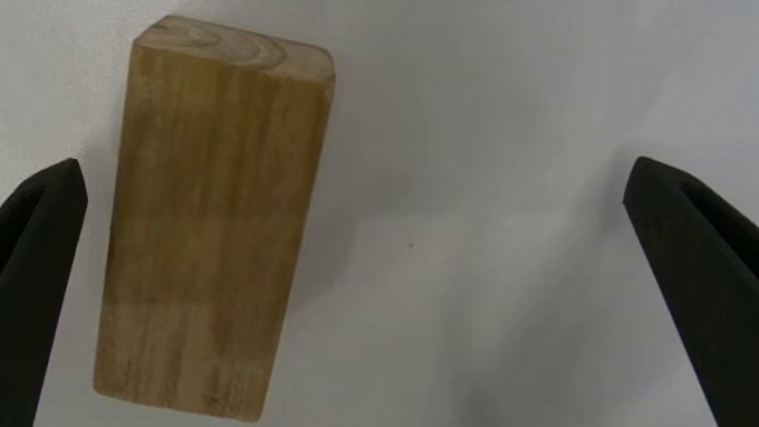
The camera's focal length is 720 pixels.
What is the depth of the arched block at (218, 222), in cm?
10.5
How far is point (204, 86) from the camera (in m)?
0.100
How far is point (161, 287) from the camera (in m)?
0.112
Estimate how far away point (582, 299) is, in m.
0.146
